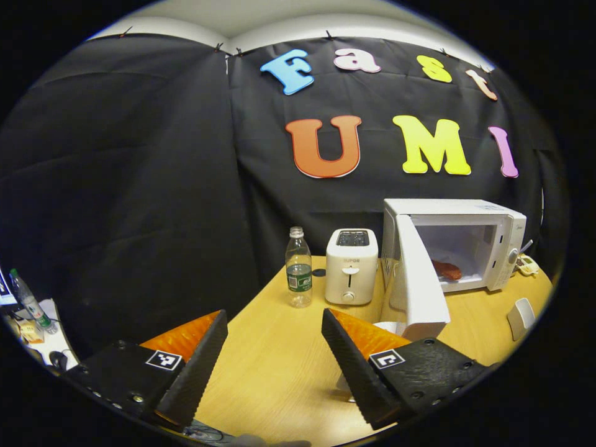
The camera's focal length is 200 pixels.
**The spot at (413, 169) — depth, in centimetres? Answer in JSON.**
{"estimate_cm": 67.9}

**Camera-to-spot at (364, 161) range, in centimetres? Answer in JSON.**
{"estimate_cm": 71.6}

**So how far away from us is the spot at (174, 159) in this picture, in centimetres? Answer in JSON.**
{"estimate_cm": 54.9}

**depth of the spot at (153, 159)
[centimetres] Answer in JSON.**
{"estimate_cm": 49.1}

**Compare the depth of the spot at (195, 201) and the spot at (327, 208). Which is farther? Answer in JSON.**
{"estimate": "spot at (327, 208)"}

**Work out how far the spot at (222, 115) is from the camera's viewpoint. [centimetres] Answer in JSON.**
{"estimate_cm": 66.5}

**Quick check: how far is the spot at (364, 161) from the spot at (222, 115), in centimetres? Answer in JSON.**
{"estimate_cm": 61.0}

